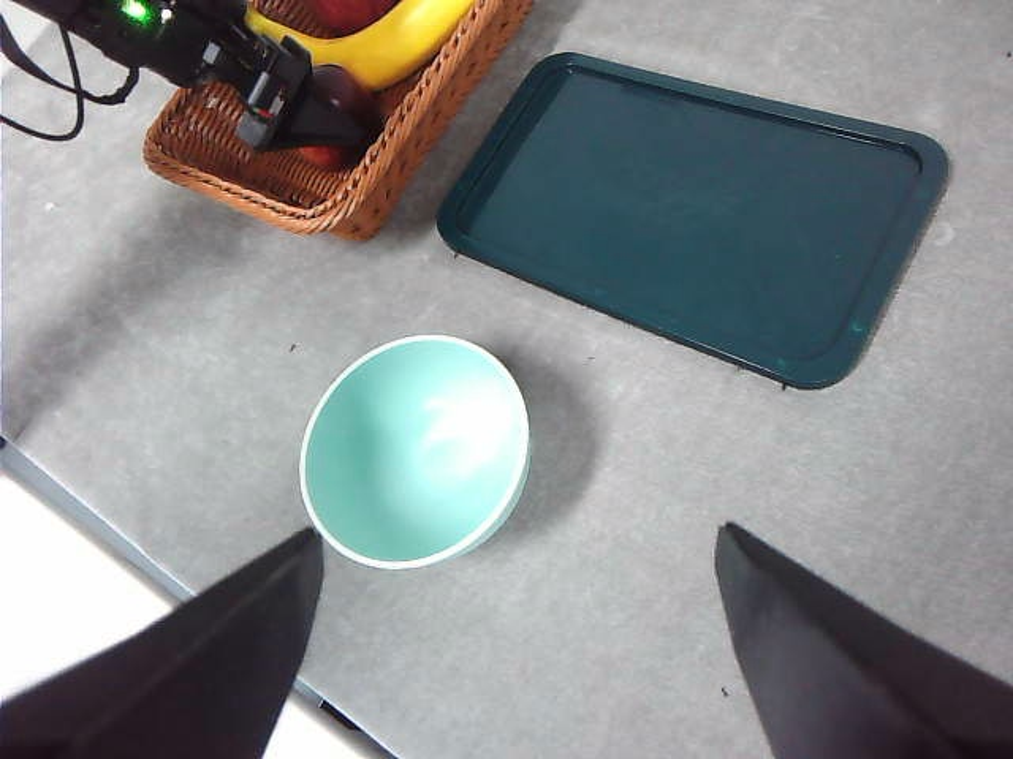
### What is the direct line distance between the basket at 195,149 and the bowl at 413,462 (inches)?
11.5

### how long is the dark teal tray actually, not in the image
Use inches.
10.5

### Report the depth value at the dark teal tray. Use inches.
16.0

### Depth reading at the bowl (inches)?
15.9

